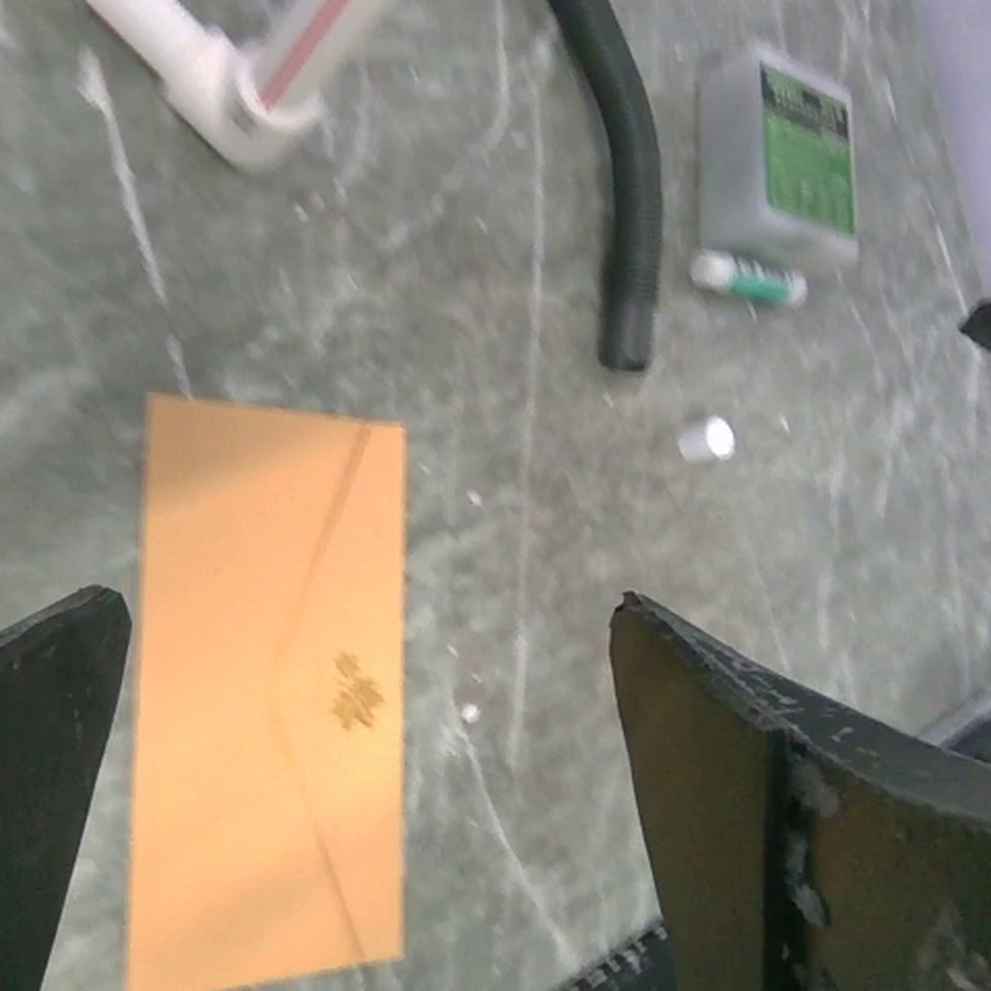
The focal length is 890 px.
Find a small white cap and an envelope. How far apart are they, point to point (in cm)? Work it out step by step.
Small white cap: pixel (705, 442), depth: about 45.9 cm
Envelope: pixel (267, 785), depth: about 34.3 cm
Difference across the image: about 25.0 cm
Depth difference = 45.9 - 34.3 = 11.6 cm
Distance = sqrt(difference across the image^2 + depth difference^2) = sqrt(25.0^2 + 11.6^2) = 27.6 cm
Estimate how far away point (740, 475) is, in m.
0.49
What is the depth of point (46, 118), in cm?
32.9
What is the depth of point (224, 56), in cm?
32.8
